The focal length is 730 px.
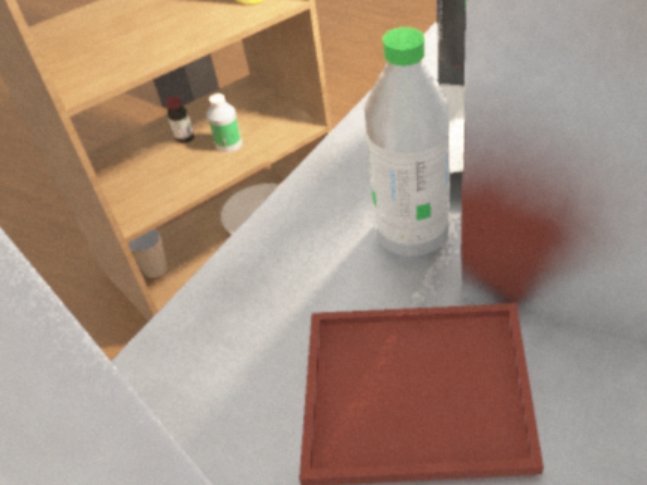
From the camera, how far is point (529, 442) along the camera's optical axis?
1.592ft

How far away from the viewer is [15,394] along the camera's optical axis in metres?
0.22

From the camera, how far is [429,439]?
506 millimetres

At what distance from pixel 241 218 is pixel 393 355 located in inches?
58.22

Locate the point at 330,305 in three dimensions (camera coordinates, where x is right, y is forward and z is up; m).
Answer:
(0.007, 0.609, -0.052)

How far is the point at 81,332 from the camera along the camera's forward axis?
0.25m

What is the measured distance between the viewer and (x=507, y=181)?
492mm

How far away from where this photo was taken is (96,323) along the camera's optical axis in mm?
1830

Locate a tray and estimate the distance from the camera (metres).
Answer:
[417, 396], 0.532 metres

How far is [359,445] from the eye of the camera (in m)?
0.51

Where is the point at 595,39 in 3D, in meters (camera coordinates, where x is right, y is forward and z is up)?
(0.150, 0.395, 0.113)

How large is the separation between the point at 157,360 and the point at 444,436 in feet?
0.77

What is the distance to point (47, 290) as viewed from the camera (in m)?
0.24
